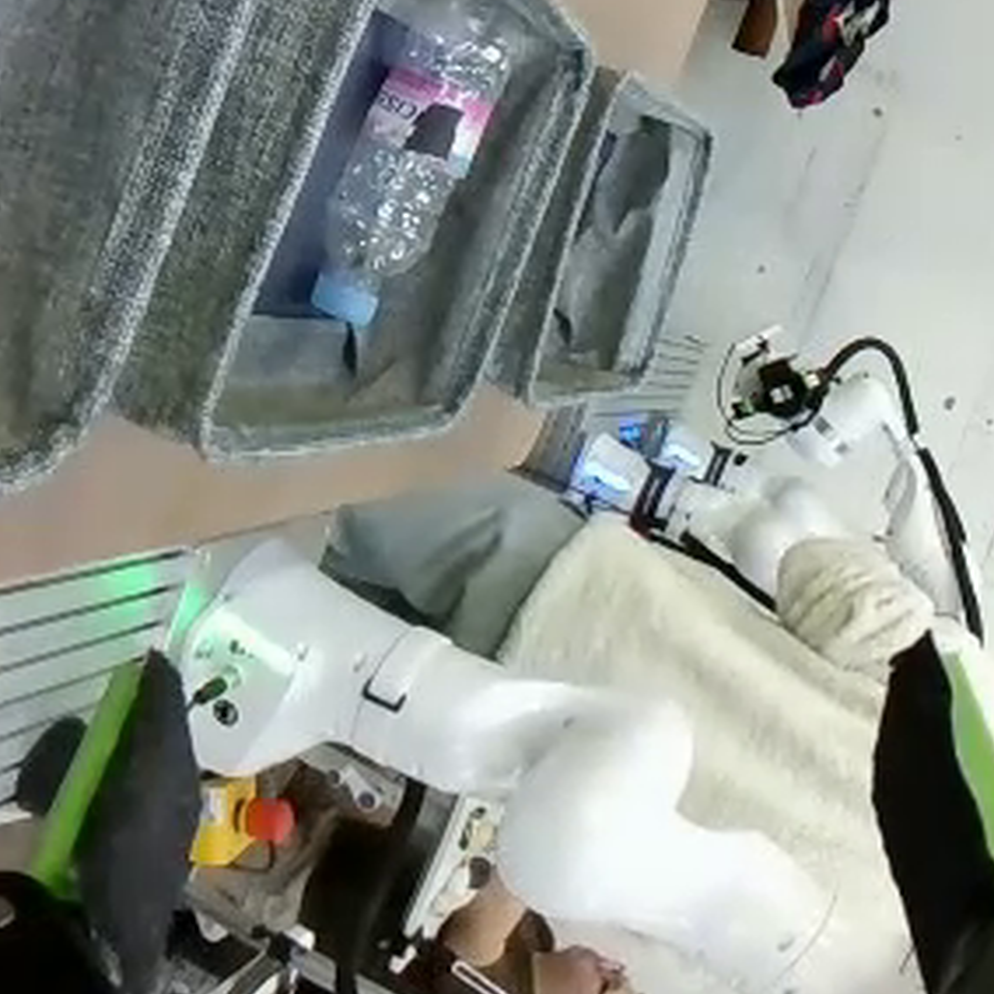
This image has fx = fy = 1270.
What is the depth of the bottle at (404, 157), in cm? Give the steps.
Actual size: about 5.0 cm
Edges: (360, 139), (457, 180)
Size in the image = sqrt((457 - 360)^2 + (180 - 139)^2) = 105 px
Distance = focal length * actual size / size in the image = 1270 * 5.0 / 105 = 60.5 cm
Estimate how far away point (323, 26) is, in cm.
40.6
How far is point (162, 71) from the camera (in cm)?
34.4
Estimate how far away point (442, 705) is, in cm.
94.5
